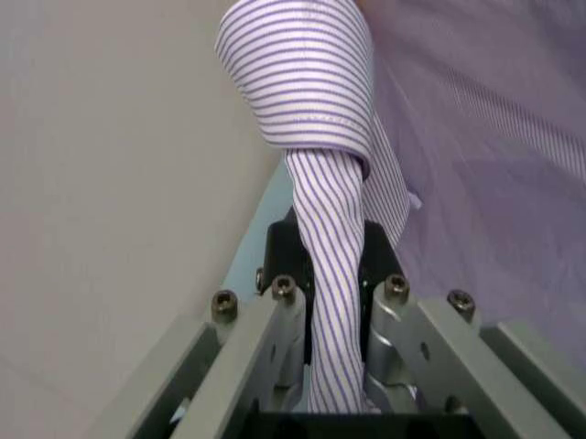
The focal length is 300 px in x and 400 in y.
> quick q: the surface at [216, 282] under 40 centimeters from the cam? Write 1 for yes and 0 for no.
0
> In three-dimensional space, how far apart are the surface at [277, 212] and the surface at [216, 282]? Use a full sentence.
The segment joining the surface at [277, 212] and the surface at [216, 282] has a length of 17.8 centimeters.
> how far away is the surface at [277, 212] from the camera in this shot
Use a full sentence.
The surface at [277, 212] lies at roughly 68.5 centimeters from the camera.
